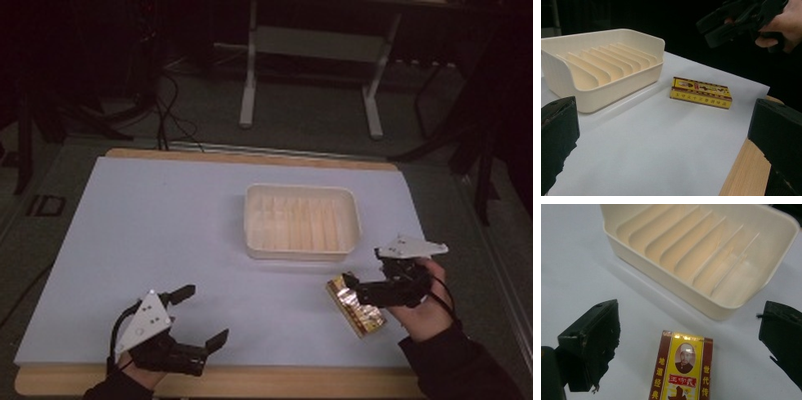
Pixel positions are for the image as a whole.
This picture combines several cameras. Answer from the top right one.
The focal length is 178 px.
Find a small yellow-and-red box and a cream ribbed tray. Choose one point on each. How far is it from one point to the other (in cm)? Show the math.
Small yellow-and-red box: at (700, 92), depth ~ 35.3 cm
Cream ribbed tray: at (600, 61), depth ~ 34.0 cm
Offset in the image plane ~ 20.5 cm
Depth offset = 35.3 - 34.0 = 1.3 cm
Distance = sqrt(offset in the image plane**2 + depth offset**2) = sqrt(20.5**2 + 1.3**2) = 20.5 cm
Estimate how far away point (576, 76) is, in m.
0.301
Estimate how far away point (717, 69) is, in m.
0.536
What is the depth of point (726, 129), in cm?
30.2
